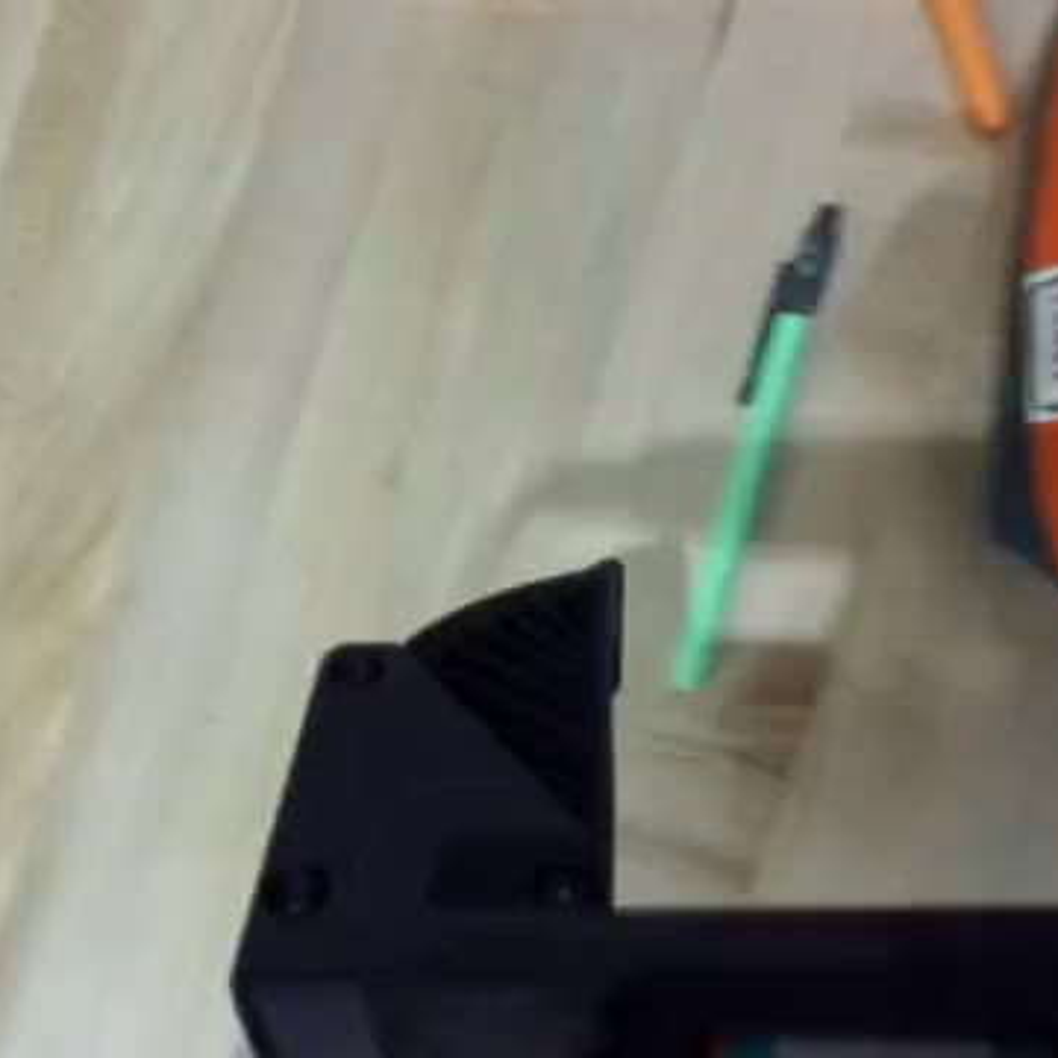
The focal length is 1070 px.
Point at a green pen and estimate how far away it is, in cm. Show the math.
Location: (739, 504)
Edges: (679, 688), (823, 204)
Apparent span = sqrt((823 - 679)**2 + (688 - 204)**2) = 505 px
Actual span ~ 14.6 cm
Depth = focal length * actual span / apparent span = 1070 * 14.6 / 505 = 30.9 cm
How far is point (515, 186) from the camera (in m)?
0.335
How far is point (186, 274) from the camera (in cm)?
35.5
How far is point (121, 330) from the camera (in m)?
0.359
